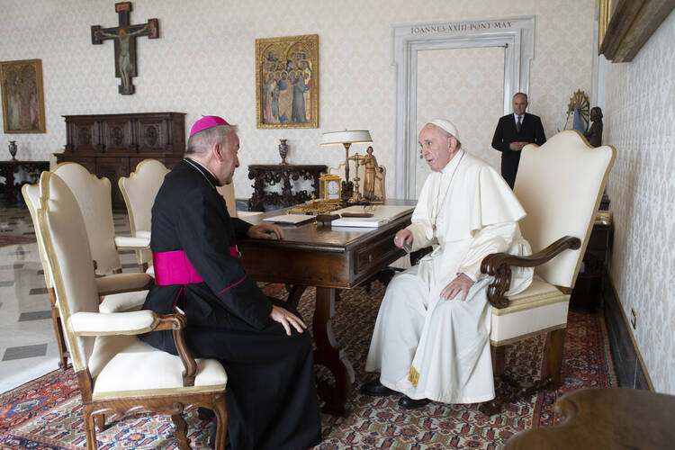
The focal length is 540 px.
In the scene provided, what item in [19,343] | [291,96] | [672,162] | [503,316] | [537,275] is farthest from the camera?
[291,96]

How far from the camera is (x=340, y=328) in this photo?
407 centimetres

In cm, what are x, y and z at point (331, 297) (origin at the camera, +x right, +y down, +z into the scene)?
(-3, 36, 271)

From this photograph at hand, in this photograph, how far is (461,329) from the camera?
270 cm

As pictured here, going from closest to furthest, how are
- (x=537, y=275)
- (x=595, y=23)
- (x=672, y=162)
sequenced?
(x=672, y=162), (x=537, y=275), (x=595, y=23)

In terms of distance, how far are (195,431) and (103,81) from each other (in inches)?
406

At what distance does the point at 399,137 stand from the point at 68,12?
7.56m

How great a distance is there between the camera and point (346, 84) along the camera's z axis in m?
9.38

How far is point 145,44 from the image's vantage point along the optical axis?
1066cm

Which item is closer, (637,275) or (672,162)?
(672,162)

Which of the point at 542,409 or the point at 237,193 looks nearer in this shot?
the point at 542,409

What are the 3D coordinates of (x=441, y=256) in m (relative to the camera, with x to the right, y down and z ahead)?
(0.59, 0.18, 3.09)

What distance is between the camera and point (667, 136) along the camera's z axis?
7.68 feet

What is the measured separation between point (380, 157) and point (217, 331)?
7371 millimetres

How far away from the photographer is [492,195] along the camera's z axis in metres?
2.94

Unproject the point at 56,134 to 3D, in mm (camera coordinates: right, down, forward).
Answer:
(-6134, -1973, 11875)

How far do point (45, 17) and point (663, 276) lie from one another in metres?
12.8

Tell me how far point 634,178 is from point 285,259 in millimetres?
2162

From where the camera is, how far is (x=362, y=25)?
9141 millimetres

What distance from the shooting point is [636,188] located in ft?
10.4

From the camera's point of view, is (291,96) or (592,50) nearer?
(592,50)

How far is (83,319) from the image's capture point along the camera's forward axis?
1.95m

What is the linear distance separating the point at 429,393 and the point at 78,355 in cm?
159
